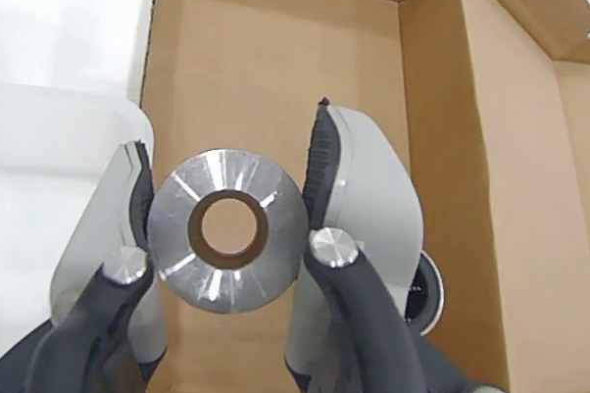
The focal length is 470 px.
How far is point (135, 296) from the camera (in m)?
0.086
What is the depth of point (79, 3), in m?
0.323
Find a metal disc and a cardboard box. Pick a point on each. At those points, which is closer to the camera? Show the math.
Metal disc: pixel (217, 280), depth ≈ 11.3 cm
Cardboard box: pixel (282, 3), depth ≈ 36.5 cm
Compare the depths: 11.3 < 36.5
Answer: metal disc
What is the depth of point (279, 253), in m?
0.115
